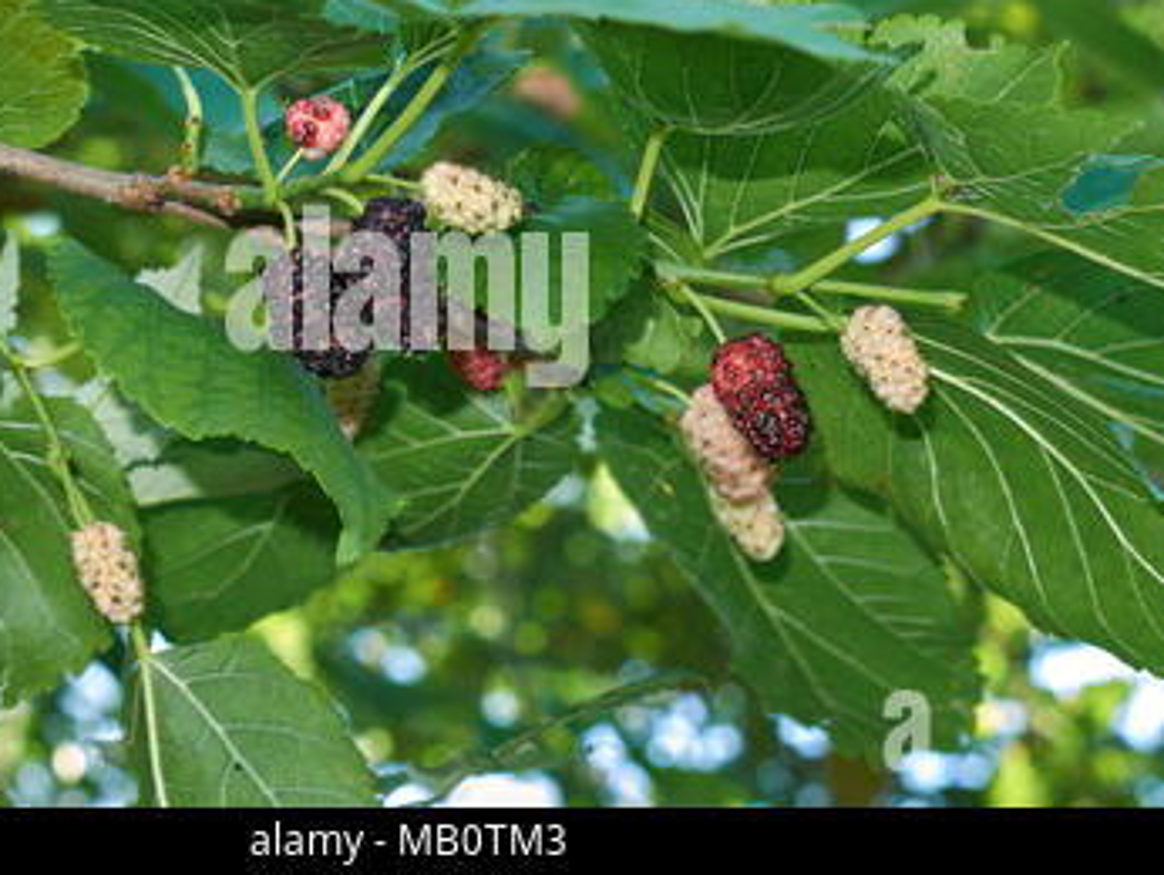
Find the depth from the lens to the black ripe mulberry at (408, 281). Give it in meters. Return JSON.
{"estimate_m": 0.346}
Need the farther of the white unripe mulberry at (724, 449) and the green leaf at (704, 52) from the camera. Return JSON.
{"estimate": "white unripe mulberry"}
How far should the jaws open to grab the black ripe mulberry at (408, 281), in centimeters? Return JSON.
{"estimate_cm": 1.0}
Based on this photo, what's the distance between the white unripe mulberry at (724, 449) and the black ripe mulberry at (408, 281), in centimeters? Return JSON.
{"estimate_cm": 7.1}
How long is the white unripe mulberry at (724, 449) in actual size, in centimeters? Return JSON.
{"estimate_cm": 1.8}
